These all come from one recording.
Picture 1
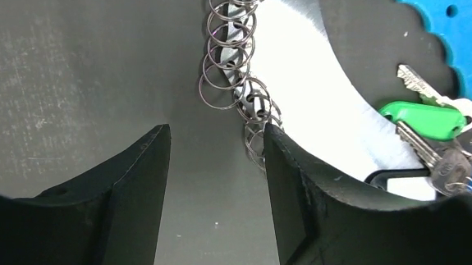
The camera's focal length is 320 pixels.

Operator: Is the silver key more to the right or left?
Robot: right
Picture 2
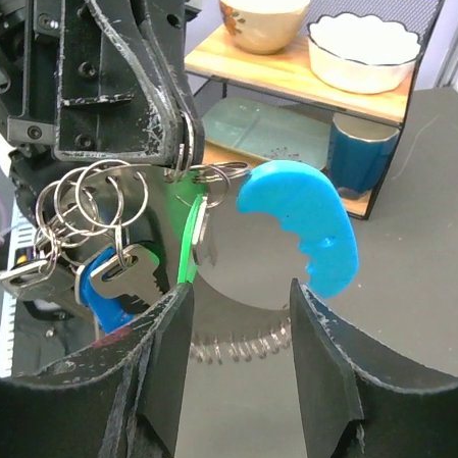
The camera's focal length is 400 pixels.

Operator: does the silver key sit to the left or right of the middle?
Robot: left
